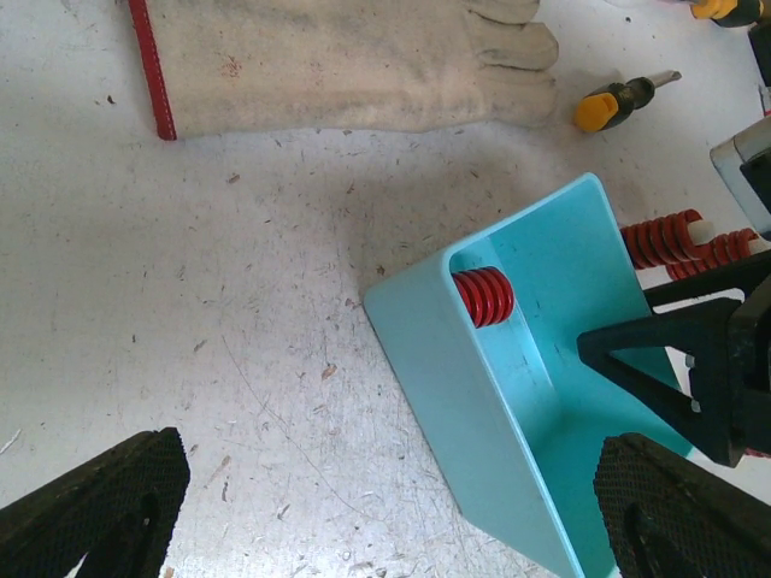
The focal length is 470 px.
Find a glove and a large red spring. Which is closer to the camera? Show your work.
Glove: pixel (234, 65), depth ≈ 18.6 cm
Large red spring: pixel (486, 289), depth ≈ 22.6 cm
Depths: 18.6 < 22.6
Answer: glove
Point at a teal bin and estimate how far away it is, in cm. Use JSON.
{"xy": [525, 460], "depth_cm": 16.0}
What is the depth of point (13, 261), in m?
0.153
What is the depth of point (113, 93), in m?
0.176
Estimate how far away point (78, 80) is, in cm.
17.1
